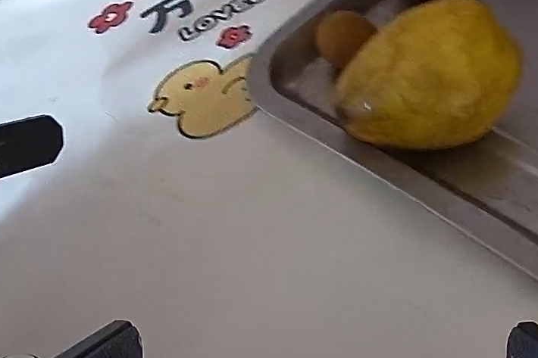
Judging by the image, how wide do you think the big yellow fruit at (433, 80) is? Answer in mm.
about 70 millimetres
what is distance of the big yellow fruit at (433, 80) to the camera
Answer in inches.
about 7.6 inches
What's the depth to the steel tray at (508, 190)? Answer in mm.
about 213 millimetres
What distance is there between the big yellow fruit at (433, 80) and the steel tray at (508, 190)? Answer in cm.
about 5.5 centimetres
